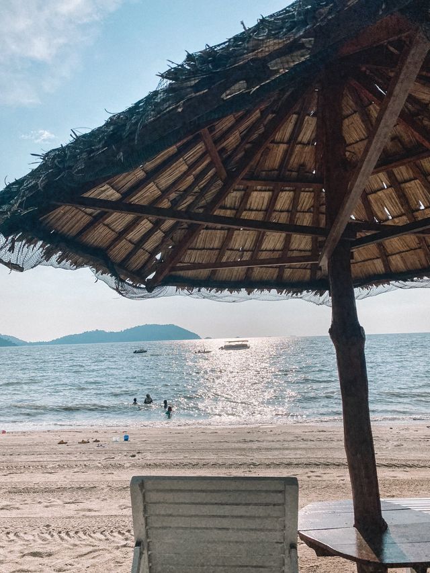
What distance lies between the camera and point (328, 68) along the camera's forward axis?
2.65 m

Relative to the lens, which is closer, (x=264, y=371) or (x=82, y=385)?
(x=82, y=385)

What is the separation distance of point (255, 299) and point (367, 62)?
10.7ft

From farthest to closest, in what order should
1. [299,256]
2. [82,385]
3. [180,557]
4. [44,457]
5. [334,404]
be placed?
[82,385]
[334,404]
[44,457]
[299,256]
[180,557]

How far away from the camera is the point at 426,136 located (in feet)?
10.4

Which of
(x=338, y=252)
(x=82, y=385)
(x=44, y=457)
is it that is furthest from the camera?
(x=82, y=385)

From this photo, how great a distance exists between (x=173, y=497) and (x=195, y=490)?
0.13m

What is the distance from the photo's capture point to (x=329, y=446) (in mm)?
11523

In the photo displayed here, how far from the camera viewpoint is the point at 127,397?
104 feet

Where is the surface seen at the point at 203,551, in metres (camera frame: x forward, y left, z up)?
(2.16, 0.06, -1.36)

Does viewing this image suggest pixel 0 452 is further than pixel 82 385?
No

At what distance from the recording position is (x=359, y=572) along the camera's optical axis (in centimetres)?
265

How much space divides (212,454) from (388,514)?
8.63m

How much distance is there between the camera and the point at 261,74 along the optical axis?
174 centimetres

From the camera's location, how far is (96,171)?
2.10 metres

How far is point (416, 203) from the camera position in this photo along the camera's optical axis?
4.20 meters

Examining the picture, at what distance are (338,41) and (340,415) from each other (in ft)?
73.6

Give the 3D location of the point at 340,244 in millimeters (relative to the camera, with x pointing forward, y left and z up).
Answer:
(3160, -943, 312)

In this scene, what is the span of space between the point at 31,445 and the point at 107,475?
526 centimetres

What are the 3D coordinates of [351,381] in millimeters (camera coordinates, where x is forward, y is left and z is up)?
(2836, -914, -641)

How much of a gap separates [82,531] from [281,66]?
6.34m

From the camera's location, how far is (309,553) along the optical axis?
480cm

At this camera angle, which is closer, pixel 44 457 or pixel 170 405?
pixel 44 457
